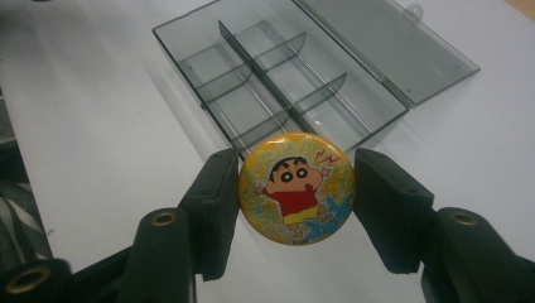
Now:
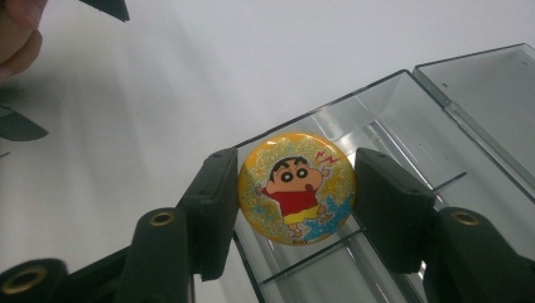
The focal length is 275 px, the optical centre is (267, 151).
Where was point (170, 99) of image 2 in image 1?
[125, 18]
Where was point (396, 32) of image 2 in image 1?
out of view
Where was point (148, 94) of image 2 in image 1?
[107, 16]
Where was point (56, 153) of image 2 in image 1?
[42, 58]
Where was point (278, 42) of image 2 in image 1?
out of view
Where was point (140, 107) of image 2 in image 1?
[103, 25]
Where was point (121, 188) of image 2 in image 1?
[98, 73]
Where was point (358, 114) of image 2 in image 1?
[249, 11]
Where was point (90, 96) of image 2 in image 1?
[60, 20]
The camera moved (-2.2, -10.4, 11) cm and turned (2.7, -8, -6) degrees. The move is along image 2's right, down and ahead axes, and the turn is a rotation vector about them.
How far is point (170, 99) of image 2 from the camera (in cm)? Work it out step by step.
Same point in image 1: (125, 18)
Lens distortion: small
With the camera's turn undone = (125, 18) rotated by (-2.7, 8, 6) degrees = (186, 29)
Disparity in y = 29 - 99 = -70 px
Pixels from centre = 29 - 151 = -122 px
Depth = (focal length * move down - pixels from centre * move ahead) / disparity = (275 * (-10.4) - (-122) * 11) / (-70) = (-2860 - (-1342)) / (-70) = -1518 / (-70) = 21.7 cm
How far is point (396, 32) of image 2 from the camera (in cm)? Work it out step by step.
Same point in image 1: out of view, so can't triangulate
Depth by eye ≈ 22.8 cm
